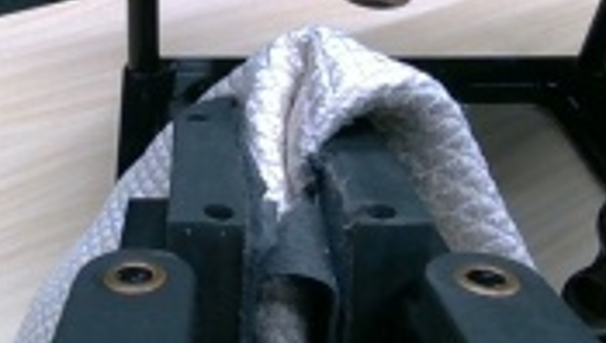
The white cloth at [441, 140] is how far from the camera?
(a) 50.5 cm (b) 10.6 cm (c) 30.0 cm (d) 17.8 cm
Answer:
b
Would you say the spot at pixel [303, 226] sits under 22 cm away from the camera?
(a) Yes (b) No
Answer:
a
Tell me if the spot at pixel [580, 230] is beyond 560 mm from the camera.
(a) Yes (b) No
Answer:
b
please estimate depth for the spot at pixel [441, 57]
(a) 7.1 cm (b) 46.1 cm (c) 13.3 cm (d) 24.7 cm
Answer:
b
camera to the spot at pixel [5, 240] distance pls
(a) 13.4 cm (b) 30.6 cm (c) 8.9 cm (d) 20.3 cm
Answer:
b
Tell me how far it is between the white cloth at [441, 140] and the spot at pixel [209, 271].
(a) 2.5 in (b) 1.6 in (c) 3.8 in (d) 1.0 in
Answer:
b
